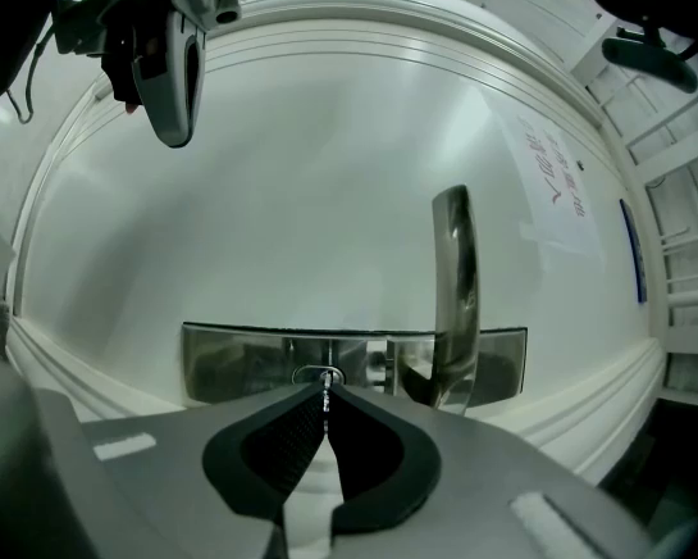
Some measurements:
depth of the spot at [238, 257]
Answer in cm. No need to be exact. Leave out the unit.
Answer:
16
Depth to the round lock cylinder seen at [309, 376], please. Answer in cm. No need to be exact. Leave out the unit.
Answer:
14
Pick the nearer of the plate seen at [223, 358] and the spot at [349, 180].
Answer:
plate seen at [223, 358]
